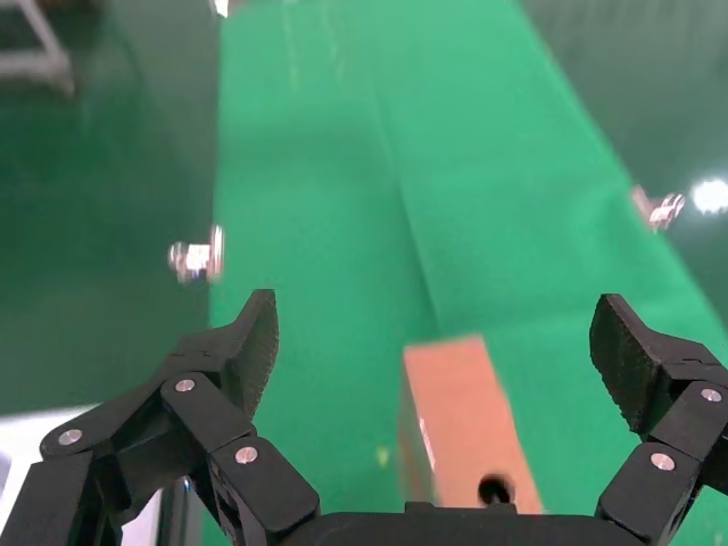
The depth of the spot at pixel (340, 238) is 702 mm.
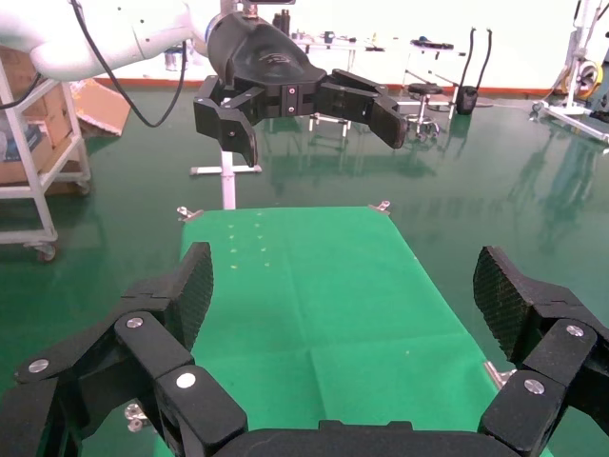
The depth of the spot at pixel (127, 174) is 3137 mm.
